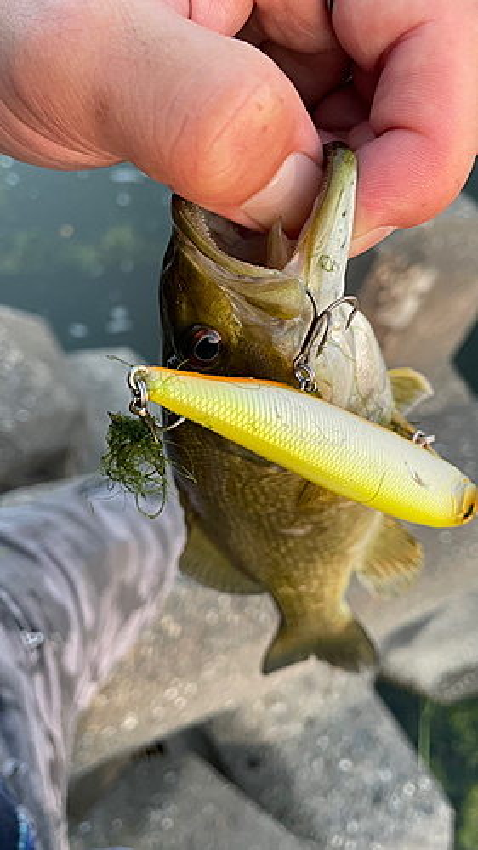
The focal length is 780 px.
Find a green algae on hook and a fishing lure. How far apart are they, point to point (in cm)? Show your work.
Green algae on hook: pixel (136, 459), depth ≈ 19.5 cm
Fishing lure: pixel (317, 444), depth ≈ 17.8 cm
Gap in the image plane ≈ 4.3 cm
Depth gap = 19.5 − 17.8 = 1.7 cm
Distance = √(gap in the image plane² + depth gap²) = √(4.3² + 1.7²) = 4.6 cm
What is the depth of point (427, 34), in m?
0.213
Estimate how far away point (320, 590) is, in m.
0.290
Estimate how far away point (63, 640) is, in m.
0.275
